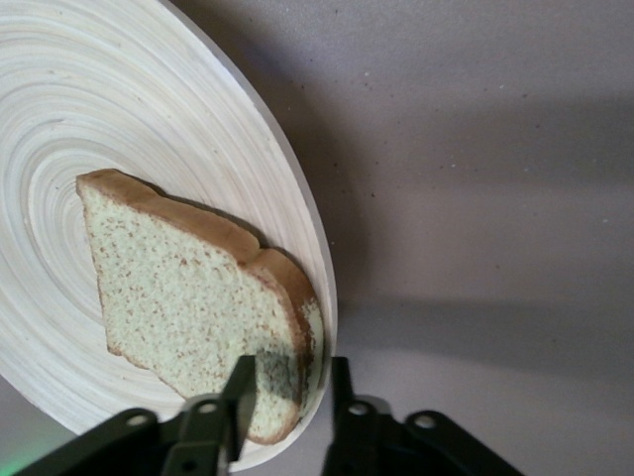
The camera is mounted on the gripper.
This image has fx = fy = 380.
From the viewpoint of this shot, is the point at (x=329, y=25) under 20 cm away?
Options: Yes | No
Yes
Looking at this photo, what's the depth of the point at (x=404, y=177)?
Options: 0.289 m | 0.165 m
0.165 m
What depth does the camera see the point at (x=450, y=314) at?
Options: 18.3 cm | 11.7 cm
18.3 cm
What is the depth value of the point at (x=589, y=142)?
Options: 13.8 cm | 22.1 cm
13.8 cm
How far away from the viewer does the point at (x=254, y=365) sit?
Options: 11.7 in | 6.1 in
6.1 in
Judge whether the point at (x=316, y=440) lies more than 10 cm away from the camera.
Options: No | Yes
Yes
